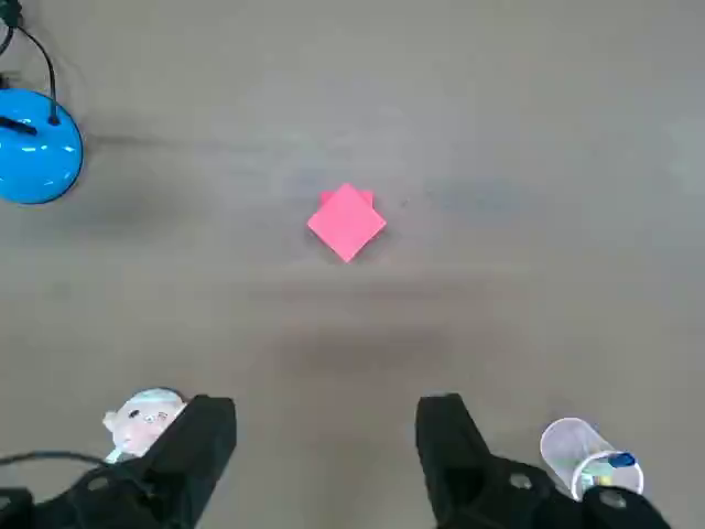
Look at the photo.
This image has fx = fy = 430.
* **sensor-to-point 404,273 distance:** 57.4 cm
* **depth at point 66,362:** 57.4 cm
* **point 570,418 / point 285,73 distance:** 61.2 cm
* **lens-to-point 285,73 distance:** 53.7 cm
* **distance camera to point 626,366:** 60.1 cm
